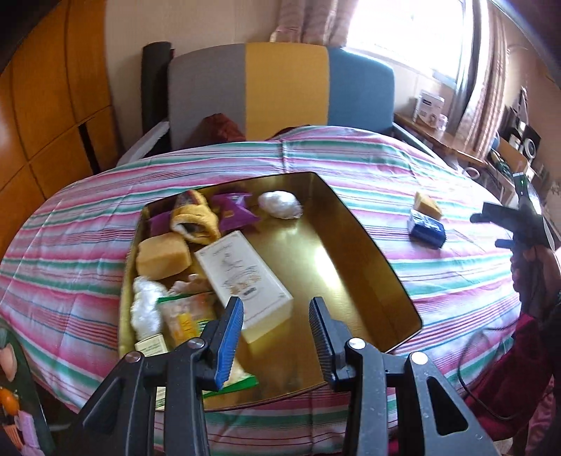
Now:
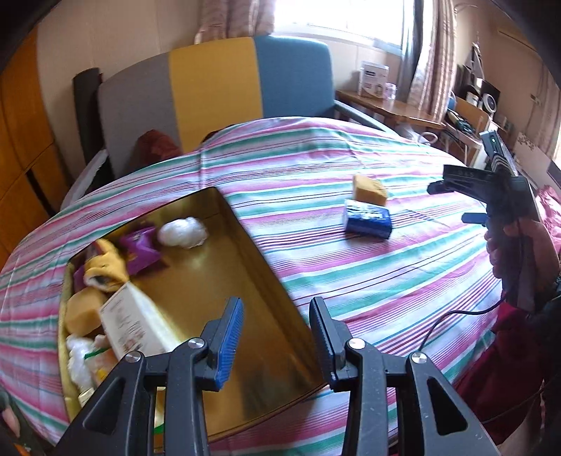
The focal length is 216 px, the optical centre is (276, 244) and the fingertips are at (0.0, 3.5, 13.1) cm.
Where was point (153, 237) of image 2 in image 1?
[250, 202]
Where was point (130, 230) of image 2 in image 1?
[221, 191]
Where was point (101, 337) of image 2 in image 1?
[183, 283]
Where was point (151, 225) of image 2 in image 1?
[244, 191]
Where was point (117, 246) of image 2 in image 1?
[209, 202]
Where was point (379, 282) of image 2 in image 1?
[434, 278]
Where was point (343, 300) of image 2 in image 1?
[410, 285]
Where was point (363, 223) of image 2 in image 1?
[425, 231]
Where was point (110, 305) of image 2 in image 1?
[214, 249]
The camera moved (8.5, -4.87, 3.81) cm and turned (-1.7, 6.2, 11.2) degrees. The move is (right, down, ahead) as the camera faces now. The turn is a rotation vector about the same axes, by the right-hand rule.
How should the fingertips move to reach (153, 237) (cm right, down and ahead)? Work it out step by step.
Same point in image 1: (250, 202)
Lens distortion: too large to triangulate
Estimated depth ≈ 27.3 cm
Right of the camera ≈ -17.5 cm
Down from the camera ≈ -1.0 cm
From the fingertips = (right, down, depth) − fingertips = (-17.5, -1.0, 27.3) − (0.0, 3.5, 13.1) = (-17.5, -4.5, 14.2) cm
Would closing now pinch that exact spot? no
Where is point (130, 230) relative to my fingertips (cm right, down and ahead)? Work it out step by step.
Same point in image 1: (221, 191)
Lens distortion: too large to triangulate
Estimated depth ≈ 25.6 cm
Right of the camera ≈ -20.7 cm
Down from the camera ≈ -2.1 cm
From the fingertips = (right, down, depth) − fingertips = (-20.7, -2.1, 25.6) − (0.0, 3.5, 13.1) = (-20.7, -5.6, 12.5) cm
Would closing now pinch that exact spot? no
